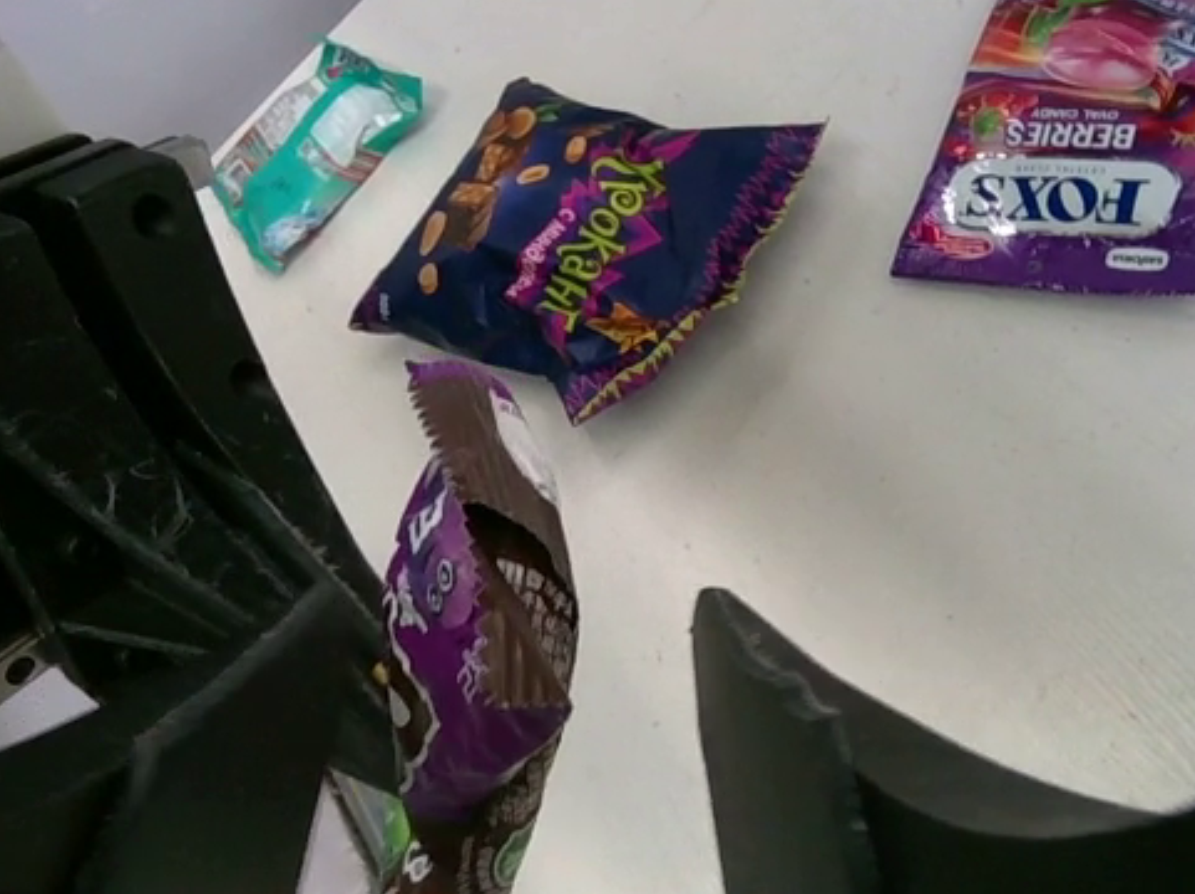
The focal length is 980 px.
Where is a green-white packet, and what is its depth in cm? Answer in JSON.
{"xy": [326, 130], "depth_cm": 67.4}
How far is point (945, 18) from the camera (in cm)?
51.5
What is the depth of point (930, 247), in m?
0.469
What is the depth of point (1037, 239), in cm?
44.2
